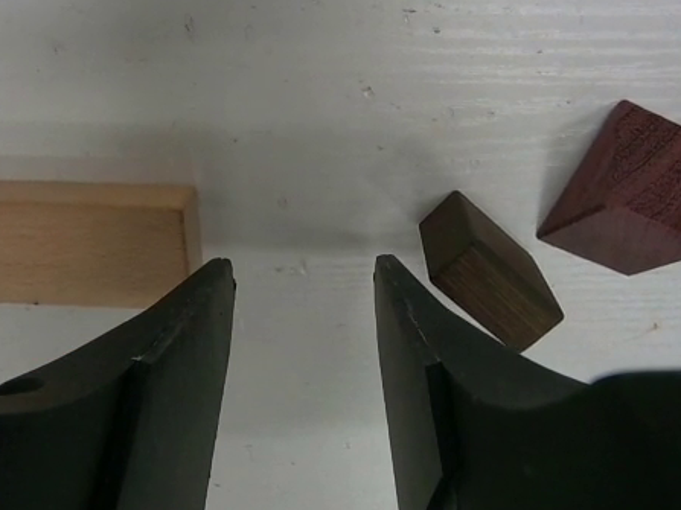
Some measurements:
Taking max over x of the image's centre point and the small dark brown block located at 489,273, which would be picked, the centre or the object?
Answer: the object
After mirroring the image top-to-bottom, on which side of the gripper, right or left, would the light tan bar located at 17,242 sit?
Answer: left
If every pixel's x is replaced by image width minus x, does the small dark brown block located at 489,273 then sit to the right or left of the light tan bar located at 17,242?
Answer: left
